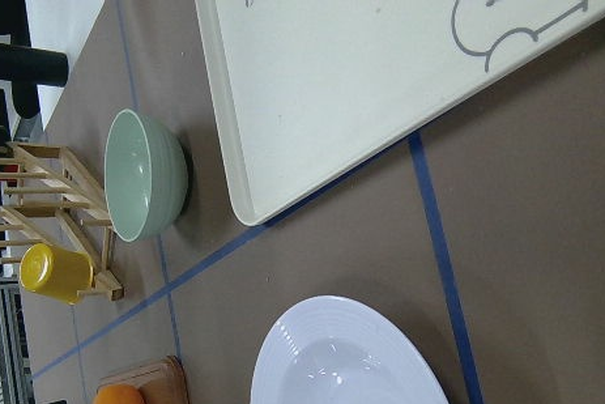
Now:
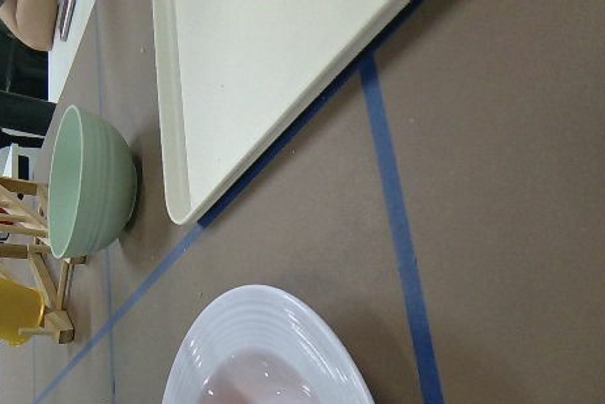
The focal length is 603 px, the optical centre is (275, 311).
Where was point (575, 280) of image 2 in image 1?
[560, 314]
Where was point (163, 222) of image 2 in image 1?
[223, 214]
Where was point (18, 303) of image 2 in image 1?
[73, 269]
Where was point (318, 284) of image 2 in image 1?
[378, 288]
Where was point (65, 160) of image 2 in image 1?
[118, 151]
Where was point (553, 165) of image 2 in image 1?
[548, 242]
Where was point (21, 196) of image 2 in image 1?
[40, 157]
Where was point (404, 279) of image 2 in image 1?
[446, 295]
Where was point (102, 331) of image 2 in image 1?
[158, 293]
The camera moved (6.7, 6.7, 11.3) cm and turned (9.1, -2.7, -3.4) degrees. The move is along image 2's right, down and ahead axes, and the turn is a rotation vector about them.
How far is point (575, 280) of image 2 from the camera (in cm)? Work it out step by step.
Same point in image 1: (560, 314)
Lens distortion: small
Corrected for the turn = (560, 314) rotated by (-9.1, 2.7, 3.4) degrees = (597, 430)
Parallax in y = 430 - 280 = 150 px
Pixels from centre = 430 - 311 = 119 px
Depth = (focal length * move down - pixels from centre * move ahead) / parallax = (603 * 6.7 - 119 * 11.3) / 150 = (4040.1 - 1344.7) / 150 = 2695.4 / 150 = 18.0 cm
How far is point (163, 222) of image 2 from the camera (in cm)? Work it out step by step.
Same point in image 1: (223, 214)
Lens distortion: small
Corrected for the turn = (223, 214) rotated by (-9.1, 2.7, 3.4) degrees = (255, 309)
Parallax in x = 255 - 163 = 92 px
Pixels from centre = 255 - 275 = -20 px
Depth = (focal length * move right - pixels from centre * move ahead) / parallax = (603 * 6.7 - (-20) * 11.3) / 92 = (4040.1 - (-226)) / 92 = 4266.1 / 92 = 46.4 cm
